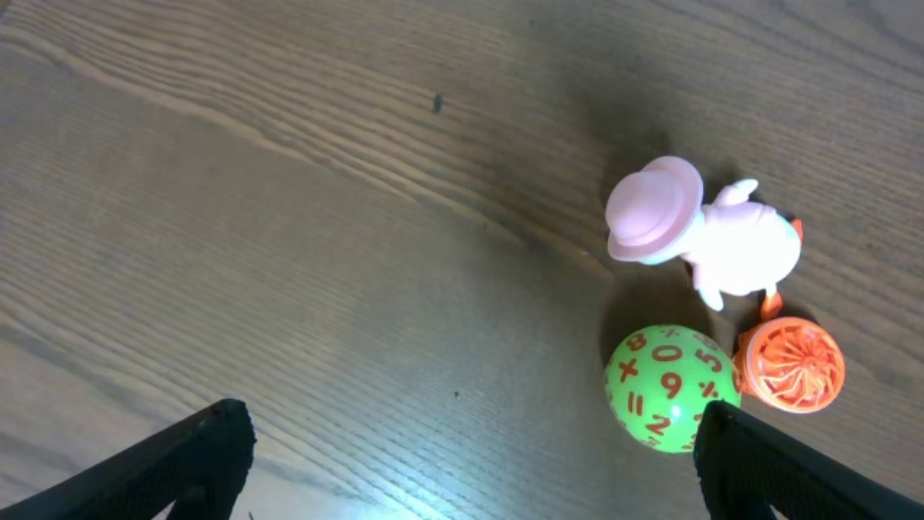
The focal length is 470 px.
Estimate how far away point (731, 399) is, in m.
0.223
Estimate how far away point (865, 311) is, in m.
0.284
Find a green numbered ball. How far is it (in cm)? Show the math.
Pixel: (669, 369)
Edges: (624, 426), (714, 341)
Size in pixels = sqrt((714 - 624)**2 + (426 - 341)**2) = 124 px
Actual size ~ 6.3 cm
Depth = focal length * actual size / size in pixels = 470 * 6.3 / 124 = 23.9 cm
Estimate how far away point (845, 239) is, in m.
0.293
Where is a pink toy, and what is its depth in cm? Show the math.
Pixel: (737, 240)
Edges: (618, 184), (788, 272)
Size in pixels = sqrt((788 - 618)**2 + (272 - 184)**2) = 191 px
Actual size ~ 10.3 cm
Depth = focal length * actual size / size in pixels = 470 * 10.3 / 191 = 25.3 cm
